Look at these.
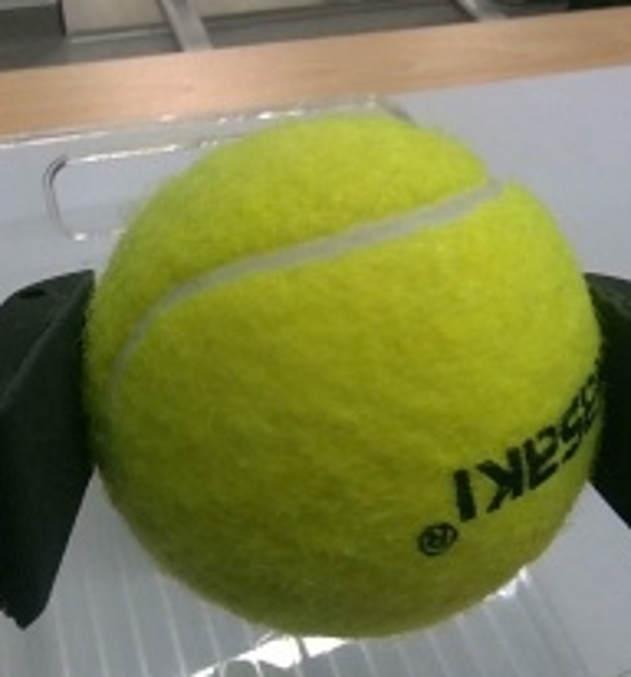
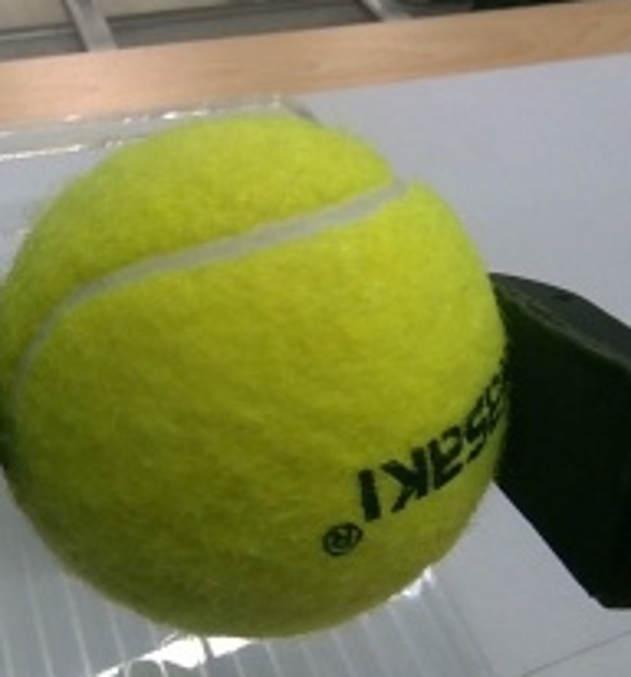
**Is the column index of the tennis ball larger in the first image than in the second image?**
yes

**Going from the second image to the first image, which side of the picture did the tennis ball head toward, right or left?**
right

